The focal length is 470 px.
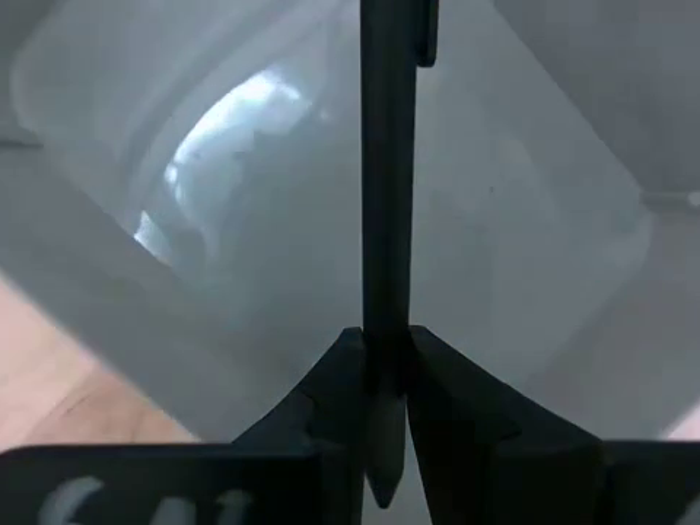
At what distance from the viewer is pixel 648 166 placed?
0.141m

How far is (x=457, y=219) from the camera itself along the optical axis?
0.148 meters

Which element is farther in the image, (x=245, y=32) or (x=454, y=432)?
(x=245, y=32)

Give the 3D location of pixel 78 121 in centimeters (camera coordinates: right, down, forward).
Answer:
(-7.7, -4.0, 13.2)

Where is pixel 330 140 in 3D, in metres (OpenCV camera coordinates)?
(-0.006, -0.036, 0.140)

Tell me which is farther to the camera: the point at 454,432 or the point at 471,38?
the point at 471,38

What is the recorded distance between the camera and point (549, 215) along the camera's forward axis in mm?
150

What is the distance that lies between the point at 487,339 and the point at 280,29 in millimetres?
114

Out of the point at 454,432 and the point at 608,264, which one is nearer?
the point at 454,432

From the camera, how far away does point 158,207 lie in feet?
0.453

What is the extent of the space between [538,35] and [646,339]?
105 millimetres

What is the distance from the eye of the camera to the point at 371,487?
4.40 inches

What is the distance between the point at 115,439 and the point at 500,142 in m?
0.153

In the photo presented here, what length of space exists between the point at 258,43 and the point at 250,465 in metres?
0.126

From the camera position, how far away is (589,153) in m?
0.148

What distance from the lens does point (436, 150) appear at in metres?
0.144

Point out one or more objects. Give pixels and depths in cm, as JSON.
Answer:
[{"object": "black pen", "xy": [382, 191], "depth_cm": 9.1}]

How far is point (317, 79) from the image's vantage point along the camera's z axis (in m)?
0.137
